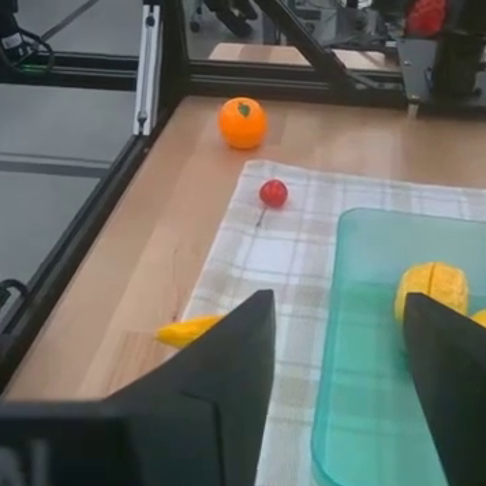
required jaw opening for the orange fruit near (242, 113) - 51 millimeters
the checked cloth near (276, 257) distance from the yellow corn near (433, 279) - 131 millimeters
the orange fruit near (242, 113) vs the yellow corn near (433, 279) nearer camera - The yellow corn
